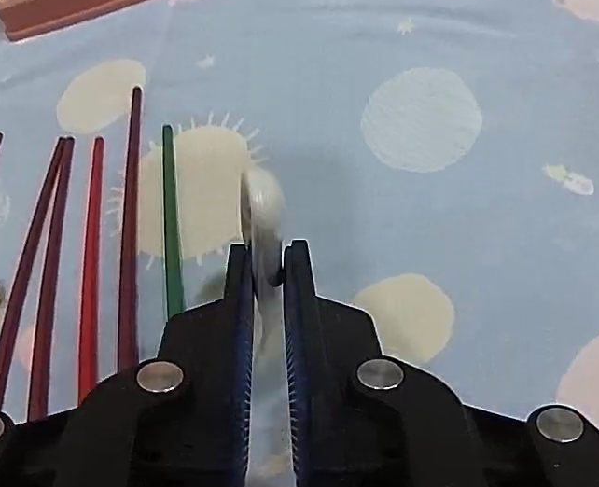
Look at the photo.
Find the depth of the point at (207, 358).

8.5 centimeters

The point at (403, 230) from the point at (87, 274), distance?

12.3 centimeters

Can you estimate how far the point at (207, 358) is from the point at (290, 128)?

16.1 centimeters

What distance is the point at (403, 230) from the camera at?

20.0 centimeters

